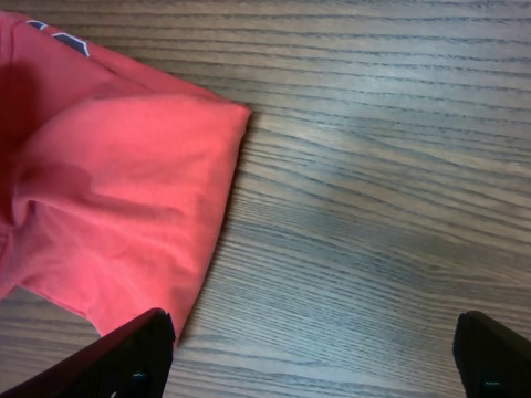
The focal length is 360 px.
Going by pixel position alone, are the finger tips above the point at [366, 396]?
yes
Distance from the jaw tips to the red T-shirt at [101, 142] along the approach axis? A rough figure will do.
approximately 157 millimeters
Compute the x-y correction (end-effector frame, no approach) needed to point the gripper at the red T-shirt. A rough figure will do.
left: 141 millimeters, up: 7 millimeters
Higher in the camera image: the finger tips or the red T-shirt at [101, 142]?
the red T-shirt at [101, 142]
